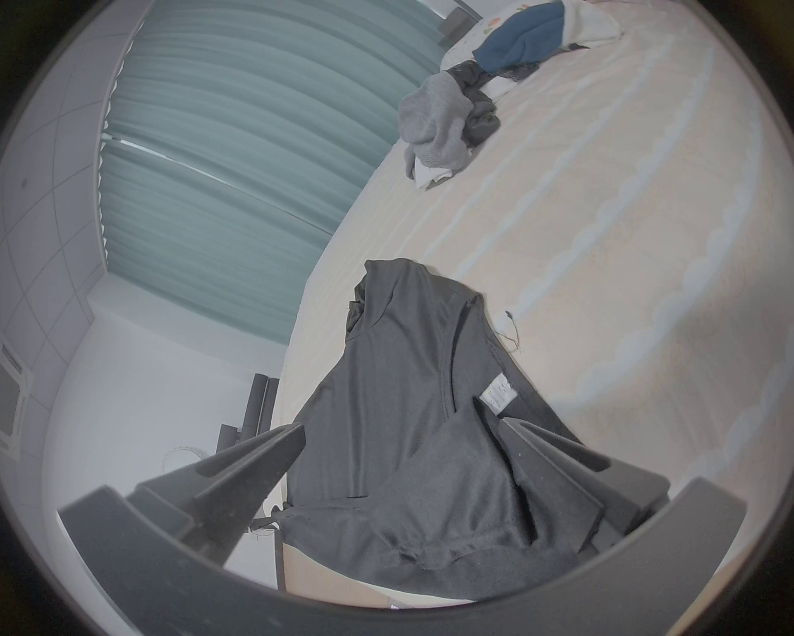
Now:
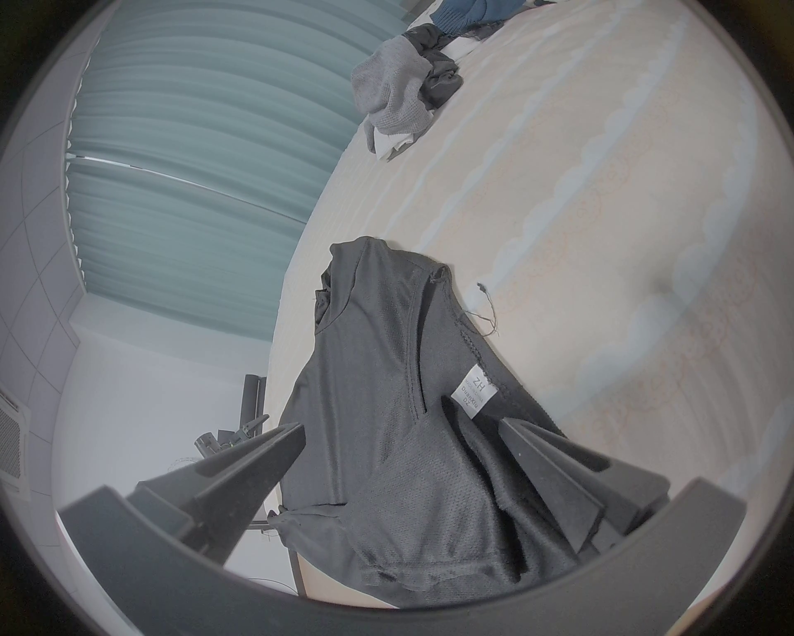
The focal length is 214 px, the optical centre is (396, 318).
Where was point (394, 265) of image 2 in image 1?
[434, 288]
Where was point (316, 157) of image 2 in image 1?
[344, 170]
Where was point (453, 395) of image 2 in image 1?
[481, 397]
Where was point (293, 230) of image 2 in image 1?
[315, 238]
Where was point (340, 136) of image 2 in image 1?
[371, 153]
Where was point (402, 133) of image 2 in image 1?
[443, 168]
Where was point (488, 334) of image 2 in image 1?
[512, 351]
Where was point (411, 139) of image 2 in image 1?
[450, 174]
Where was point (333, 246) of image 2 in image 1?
[368, 262]
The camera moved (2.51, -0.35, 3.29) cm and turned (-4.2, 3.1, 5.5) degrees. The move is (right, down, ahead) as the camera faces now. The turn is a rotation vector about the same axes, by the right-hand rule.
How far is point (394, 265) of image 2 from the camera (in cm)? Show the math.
Same point in image 1: (434, 288)
Lens distortion: small
Corrected for the turn = (434, 288) rotated by (4.2, -3.1, -5.5) degrees = (419, 269)
Disparity in x = 419 − 394 = 25 px
Pixels from centre = 419 − 396 = 23 px
Depth = (focal length × move right − pixels from centre × move ahead) / disparity = (214 × 2.51 − 23 × 3.29) / 25 = (537.14 − 75.67) / 25 = 461.47 / 25 = 18.5 cm
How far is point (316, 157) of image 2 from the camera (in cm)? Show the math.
Same point in image 1: (344, 170)
Lens distortion: too large to triangulate
Depth ≈ 113.6 cm
